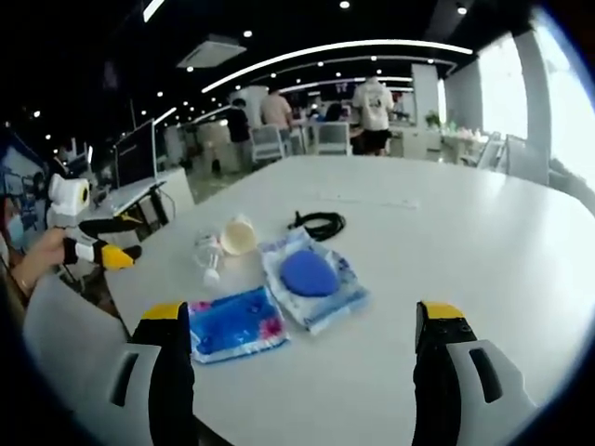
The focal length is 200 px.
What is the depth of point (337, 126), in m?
2.247
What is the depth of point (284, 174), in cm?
85.8
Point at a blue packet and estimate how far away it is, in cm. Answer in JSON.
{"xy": [243, 324], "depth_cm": 22.6}
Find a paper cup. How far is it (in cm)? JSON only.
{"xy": [238, 237], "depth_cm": 37.7}
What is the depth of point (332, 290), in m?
0.264
